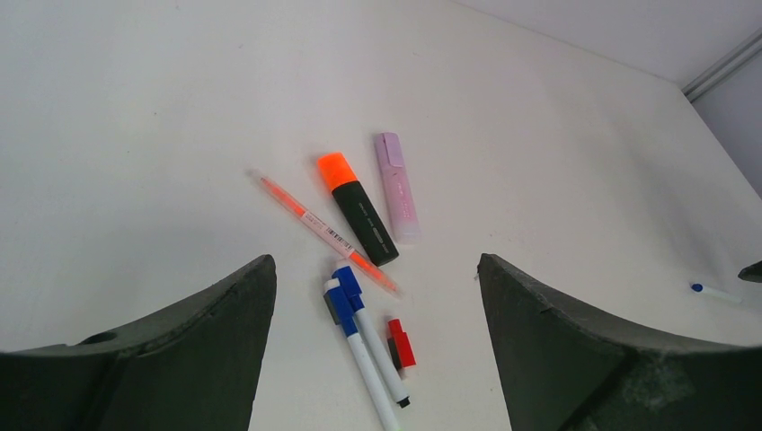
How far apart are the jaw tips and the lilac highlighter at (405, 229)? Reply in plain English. The lilac highlighter at (405, 229) lies roughly 0.19 meters from the fingertips.
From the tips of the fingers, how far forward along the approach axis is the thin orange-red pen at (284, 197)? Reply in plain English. Moving straight along its axis, the tool tip reaches the level of the thin orange-red pen at (284, 197) after 0.13 meters.
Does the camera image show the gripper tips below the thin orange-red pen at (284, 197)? Yes.
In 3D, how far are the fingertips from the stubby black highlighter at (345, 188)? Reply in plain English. From the fingertips, the distance to the stubby black highlighter at (345, 188) comes to 0.18 meters.
